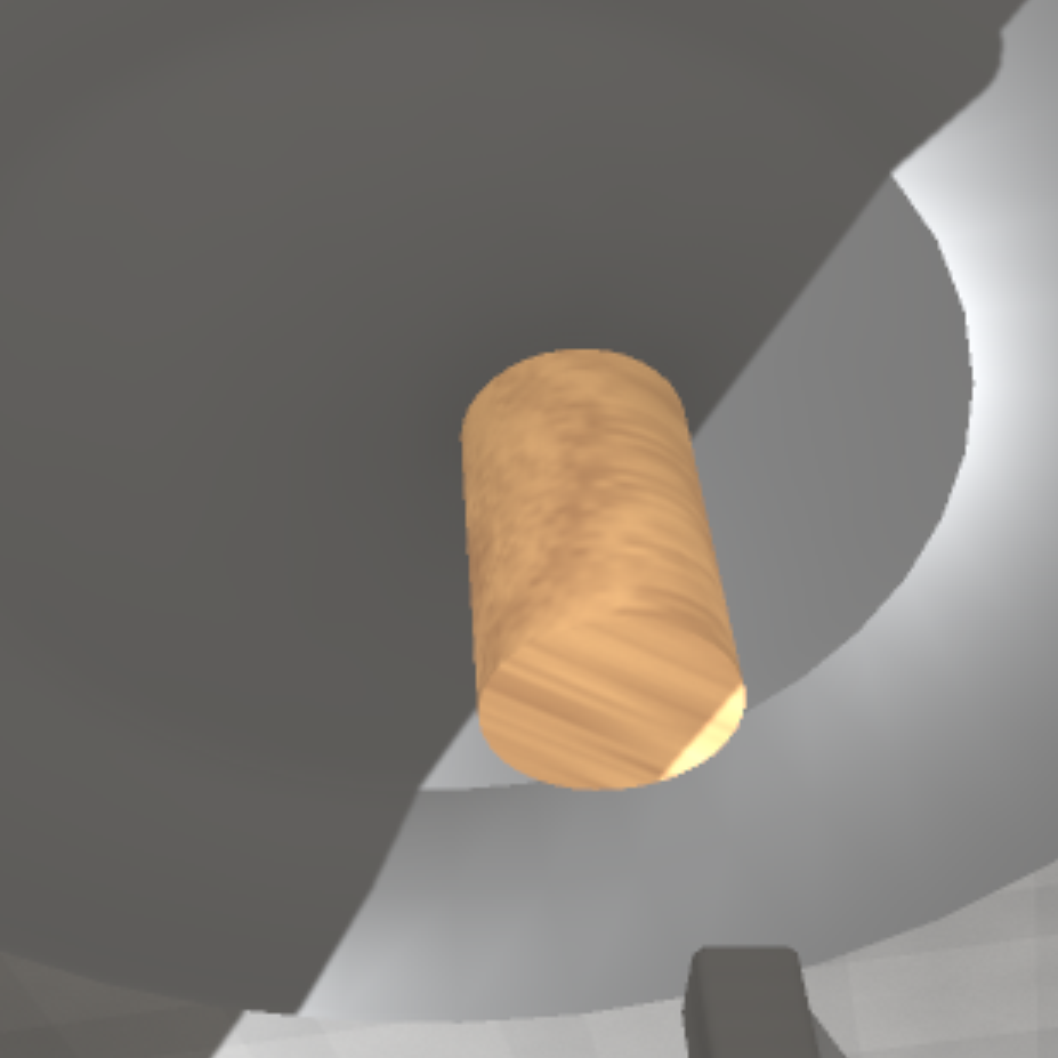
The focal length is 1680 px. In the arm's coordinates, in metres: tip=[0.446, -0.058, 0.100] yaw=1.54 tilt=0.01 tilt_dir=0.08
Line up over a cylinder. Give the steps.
Cylinder: at (594, 576)
Where the gripper would land: (298, 301)
Offset right in the image ≈ 0.028 m
Offset up in the image ≈ -0.007 m
Image right, in the arm's axes = (cos(yaw), sin(yaw)) = (cos(1.54), sin(1.54)) = (0.031, 1.000)
Image up, in the arm's axes = (-sin(yaw), cos(yaw)) = (-1.000, 0.031)
Move = offset right · image right + offset up · image up = 0.028 · (0.031, 1.000) + (-0.007) · (-1.000, 0.031) = (0.008, 0.028) m
Goal = tip + move = (0.446, -0.058) + (0.008, 0.028) = (0.454, -0.030) m
Length of the move = √(0.008² + 0.028²) = 0.029 m
Lined up to begin with (within 0.02 m)? 0.029 ≥ 0.02, so no
